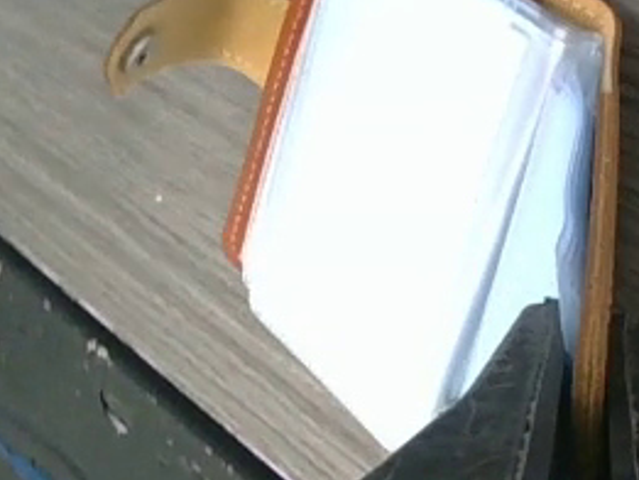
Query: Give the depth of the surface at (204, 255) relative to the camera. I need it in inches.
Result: about 10.9 in
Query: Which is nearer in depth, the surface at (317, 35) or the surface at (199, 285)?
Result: the surface at (317, 35)
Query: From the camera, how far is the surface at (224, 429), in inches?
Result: about 11.4 in
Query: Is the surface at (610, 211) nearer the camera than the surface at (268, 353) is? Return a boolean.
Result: true
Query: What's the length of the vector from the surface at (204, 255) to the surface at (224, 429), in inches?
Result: about 1.8 in
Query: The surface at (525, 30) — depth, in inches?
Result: about 7.0 in
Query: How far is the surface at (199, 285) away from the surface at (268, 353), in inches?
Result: about 1.1 in
